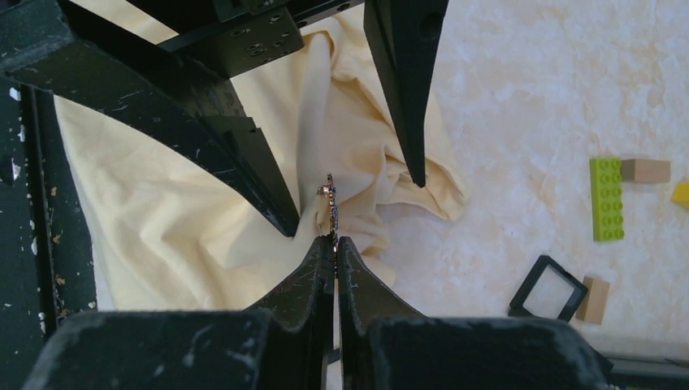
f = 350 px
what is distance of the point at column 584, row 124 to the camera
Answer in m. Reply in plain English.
The estimated depth of the point at column 584, row 124 from the camera is 0.402 meters.
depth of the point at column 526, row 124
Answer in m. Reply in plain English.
In this image, the depth of the point at column 526, row 124 is roughly 0.386 meters.
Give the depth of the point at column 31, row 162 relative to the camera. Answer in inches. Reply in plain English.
The point at column 31, row 162 has a depth from the camera of 11.4 inches.
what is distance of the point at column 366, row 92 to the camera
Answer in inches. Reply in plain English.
Measured from the camera, the point at column 366, row 92 is 12.4 inches away.
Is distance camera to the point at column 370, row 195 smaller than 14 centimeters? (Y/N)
N
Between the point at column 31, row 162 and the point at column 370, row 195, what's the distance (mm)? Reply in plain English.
From the point at column 31, row 162 to the point at column 370, row 195 it is 287 millimeters.
